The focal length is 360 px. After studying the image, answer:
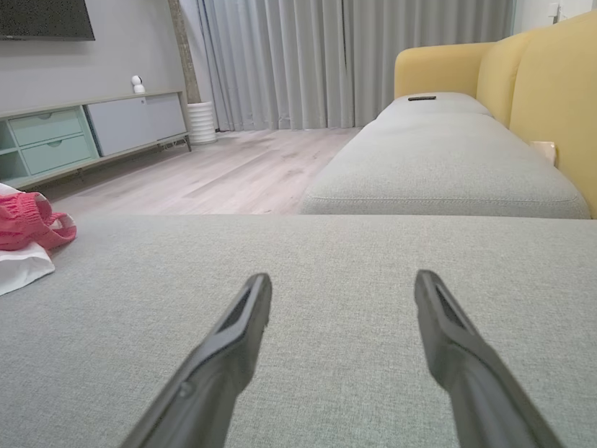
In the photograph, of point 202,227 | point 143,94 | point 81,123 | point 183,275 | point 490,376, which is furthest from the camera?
point 143,94

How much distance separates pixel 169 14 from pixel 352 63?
5.807 feet

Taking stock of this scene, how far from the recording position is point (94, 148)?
2428mm

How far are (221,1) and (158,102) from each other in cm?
161.2

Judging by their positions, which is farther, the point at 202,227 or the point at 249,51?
the point at 249,51

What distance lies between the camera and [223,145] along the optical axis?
137.77 inches

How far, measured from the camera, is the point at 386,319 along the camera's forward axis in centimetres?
26.2

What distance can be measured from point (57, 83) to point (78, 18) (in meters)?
0.460

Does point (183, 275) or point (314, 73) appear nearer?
point (183, 275)

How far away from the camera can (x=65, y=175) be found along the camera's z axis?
263.6cm

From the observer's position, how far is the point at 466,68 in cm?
253.3

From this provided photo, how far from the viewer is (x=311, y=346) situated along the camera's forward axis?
249 mm

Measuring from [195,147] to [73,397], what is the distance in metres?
3.497

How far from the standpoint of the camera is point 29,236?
0.438 m

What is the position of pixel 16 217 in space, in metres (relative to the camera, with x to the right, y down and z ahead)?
(-0.308, -0.006, 0.419)

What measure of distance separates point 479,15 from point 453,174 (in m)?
3.311

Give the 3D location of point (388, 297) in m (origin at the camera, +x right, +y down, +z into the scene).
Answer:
(0.074, 0.061, 0.284)

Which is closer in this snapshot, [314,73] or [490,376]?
[490,376]

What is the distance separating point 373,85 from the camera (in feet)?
12.071

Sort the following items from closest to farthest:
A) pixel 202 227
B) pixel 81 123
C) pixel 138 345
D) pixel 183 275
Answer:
pixel 138 345
pixel 183 275
pixel 202 227
pixel 81 123

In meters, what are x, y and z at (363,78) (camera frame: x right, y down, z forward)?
(0.667, -1.473, 3.680)

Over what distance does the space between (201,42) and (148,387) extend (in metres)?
4.348

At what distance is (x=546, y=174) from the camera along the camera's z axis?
0.660 metres
